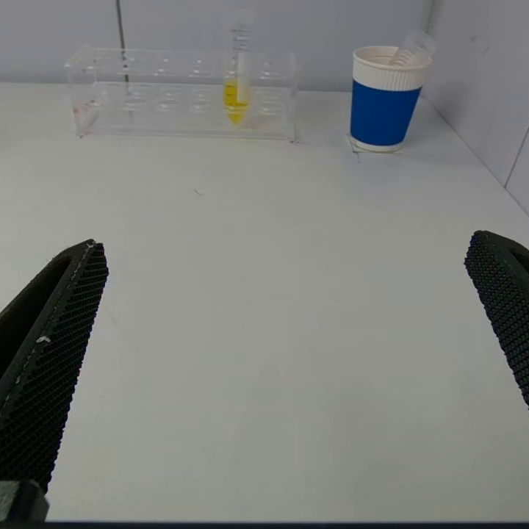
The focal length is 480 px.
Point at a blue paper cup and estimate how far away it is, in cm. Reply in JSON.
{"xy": [388, 85], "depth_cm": 45.8}
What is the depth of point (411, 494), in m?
0.220
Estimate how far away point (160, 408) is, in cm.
25.2
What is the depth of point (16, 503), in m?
0.061
